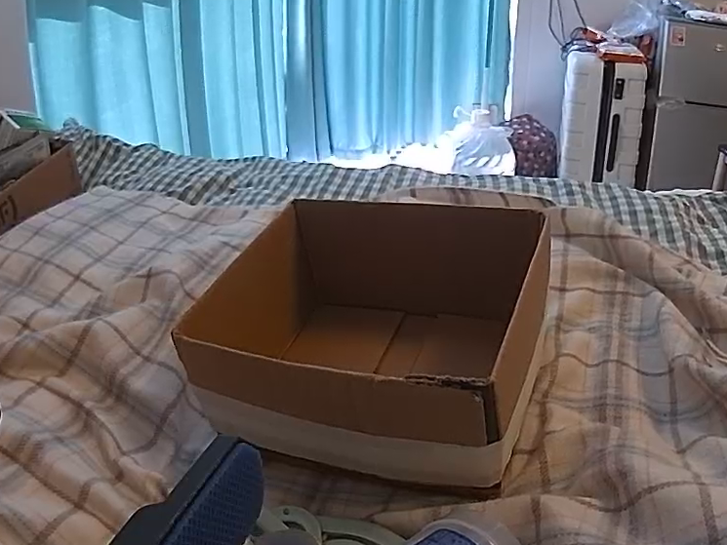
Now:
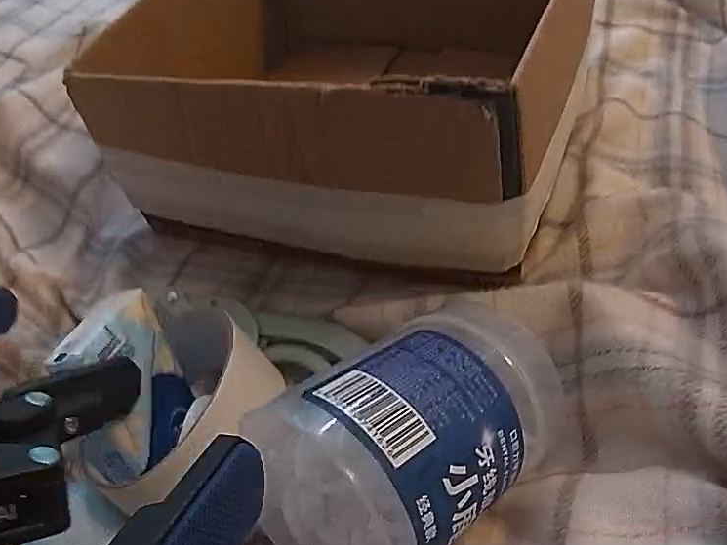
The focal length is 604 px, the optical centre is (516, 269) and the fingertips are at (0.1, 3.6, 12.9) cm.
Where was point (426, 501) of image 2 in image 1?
out of view
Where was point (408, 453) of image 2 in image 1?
out of view
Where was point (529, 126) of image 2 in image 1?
[503, 399]
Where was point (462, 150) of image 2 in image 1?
[461, 417]
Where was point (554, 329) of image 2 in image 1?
[522, 524]
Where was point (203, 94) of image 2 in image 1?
[287, 370]
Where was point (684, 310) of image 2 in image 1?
[607, 507]
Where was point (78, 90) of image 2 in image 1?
[183, 348]
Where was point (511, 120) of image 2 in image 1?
[491, 400]
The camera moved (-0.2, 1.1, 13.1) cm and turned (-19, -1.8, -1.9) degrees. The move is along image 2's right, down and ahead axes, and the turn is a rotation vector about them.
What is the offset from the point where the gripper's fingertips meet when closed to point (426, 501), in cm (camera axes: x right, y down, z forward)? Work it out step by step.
Match in image 1: out of view, so can't triangulate
Depth: about 13.8 cm
Right of the camera: about -2.2 cm
Down from the camera: about 5.7 cm
Offset = (right, down, depth) - fingertips = (-2.2, 5.7, 13.8) - (0.1, 3.6, 12.9) = (-2.3, 2.1, 0.9) cm
Is that point where the fingertips would close? no
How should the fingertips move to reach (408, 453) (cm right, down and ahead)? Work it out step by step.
Match in image 1: out of view, so can't triangulate
Depth: about 13.9 cm
Right of the camera: about -2.6 cm
Down from the camera: about 4.5 cm
Offset = (right, down, depth) - fingertips = (-2.6, 4.5, 13.9) - (0.1, 3.6, 12.9) = (-2.7, 0.9, 1.0) cm
Is that point where the fingertips would close? maybe
